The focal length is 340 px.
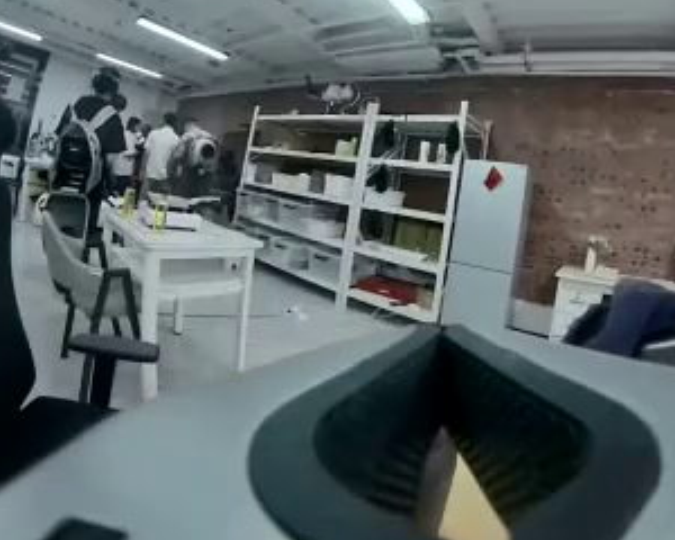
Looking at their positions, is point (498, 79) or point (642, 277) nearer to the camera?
point (642, 277)

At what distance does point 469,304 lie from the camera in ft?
8.678

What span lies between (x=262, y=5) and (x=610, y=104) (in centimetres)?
368.2

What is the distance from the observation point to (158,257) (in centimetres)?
148.4

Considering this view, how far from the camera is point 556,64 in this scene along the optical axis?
2.075 metres

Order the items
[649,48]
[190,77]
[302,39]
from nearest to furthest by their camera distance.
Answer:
1. [649,48]
2. [302,39]
3. [190,77]

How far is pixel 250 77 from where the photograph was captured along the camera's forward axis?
519.7cm

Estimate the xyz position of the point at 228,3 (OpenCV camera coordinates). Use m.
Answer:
(-1.427, -2.805, 3.099)

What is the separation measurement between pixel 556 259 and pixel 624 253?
602mm

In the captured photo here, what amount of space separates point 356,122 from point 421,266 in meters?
1.642

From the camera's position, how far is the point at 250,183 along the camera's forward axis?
440.1 cm

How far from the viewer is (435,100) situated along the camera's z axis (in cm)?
323.7

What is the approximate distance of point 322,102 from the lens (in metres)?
4.214

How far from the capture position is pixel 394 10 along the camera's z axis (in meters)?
2.475

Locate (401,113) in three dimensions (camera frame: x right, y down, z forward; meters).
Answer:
(0.679, -1.771, 3.554)

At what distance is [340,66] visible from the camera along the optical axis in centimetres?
387.2

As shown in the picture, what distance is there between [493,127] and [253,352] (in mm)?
2849

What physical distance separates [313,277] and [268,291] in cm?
46.3

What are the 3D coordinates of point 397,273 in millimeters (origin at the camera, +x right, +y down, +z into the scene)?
(612, 48, 3614)

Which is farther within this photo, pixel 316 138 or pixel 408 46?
pixel 316 138

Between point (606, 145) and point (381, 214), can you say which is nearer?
point (606, 145)

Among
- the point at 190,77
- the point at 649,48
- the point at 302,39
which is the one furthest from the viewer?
the point at 190,77

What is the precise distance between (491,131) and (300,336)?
8.327 feet
